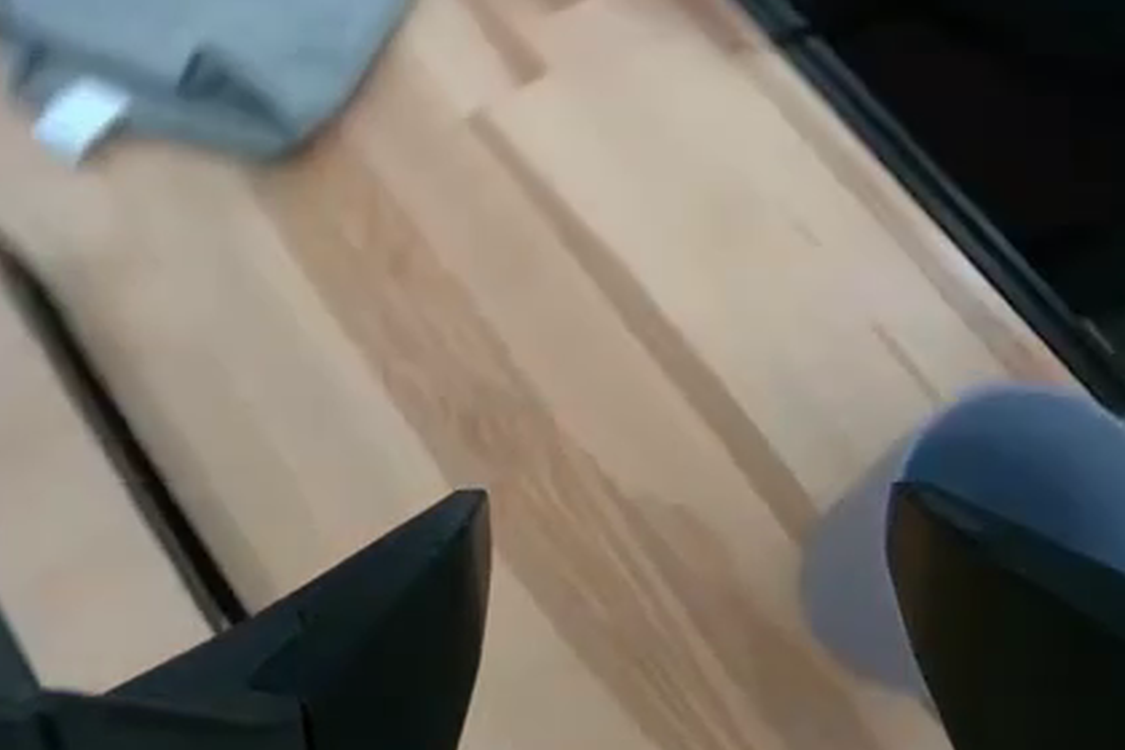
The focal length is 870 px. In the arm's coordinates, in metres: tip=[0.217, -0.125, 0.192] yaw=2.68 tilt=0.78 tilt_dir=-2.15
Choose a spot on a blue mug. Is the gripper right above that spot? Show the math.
Blue mug: at (1059, 478)
Spot straight below the gripper: (571, 677)
Error right in the picture ≈ 0.147 m
Error up in the picture ≈ 0.053 m
Picture right, in the arm's axes = (cos(yaw), sin(yaw)) = (cos(2.68), sin(2.68)) = (-0.895, 0.445)
Picture up, in the arm's axes = (-sin(yaw), cos(yaw)) = (-0.445, -0.895)
Move = error right · picture right + error up · picture up = 0.147 · (-0.895, 0.445) + 0.053 · (-0.445, -0.895) = (-0.155, 0.018) m
Target = tip + move = (0.217, -0.125) + (-0.155, 0.018) = (0.062, -0.107) m
Distance to move = √((-0.155)² + 0.018²) = 0.156 m
Lined up (within 0.02 m)? 0.156 ≥ 0.02, so no
